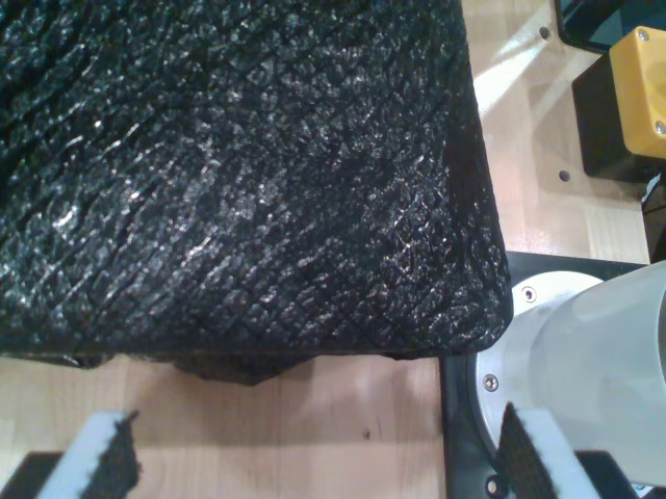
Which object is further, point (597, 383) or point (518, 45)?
point (518, 45)

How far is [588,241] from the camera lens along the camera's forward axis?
37.3 centimetres

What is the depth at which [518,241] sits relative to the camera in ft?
1.180

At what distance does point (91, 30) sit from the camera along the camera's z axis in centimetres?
21.7

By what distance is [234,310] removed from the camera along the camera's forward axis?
20.4cm

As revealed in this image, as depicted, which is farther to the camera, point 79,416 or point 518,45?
point 518,45

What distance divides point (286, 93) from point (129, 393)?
147 mm

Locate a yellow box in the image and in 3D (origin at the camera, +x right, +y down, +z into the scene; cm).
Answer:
[640, 84], at (16.6, -9.2, 34.6)

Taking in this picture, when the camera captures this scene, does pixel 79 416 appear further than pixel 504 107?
No

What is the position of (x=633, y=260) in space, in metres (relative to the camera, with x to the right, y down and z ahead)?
(0.177, 0.004, 0.379)

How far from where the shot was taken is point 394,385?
315 millimetres

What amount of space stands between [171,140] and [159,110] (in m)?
0.012

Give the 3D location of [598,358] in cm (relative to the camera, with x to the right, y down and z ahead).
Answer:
(10.6, 4.2, 25.7)

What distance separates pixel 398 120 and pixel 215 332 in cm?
10.8

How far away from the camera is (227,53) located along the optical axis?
23.1 cm

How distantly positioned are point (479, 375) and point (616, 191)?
0.160 metres

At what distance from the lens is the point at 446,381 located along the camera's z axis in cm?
31.8

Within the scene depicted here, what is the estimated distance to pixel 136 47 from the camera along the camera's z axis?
0.220 m
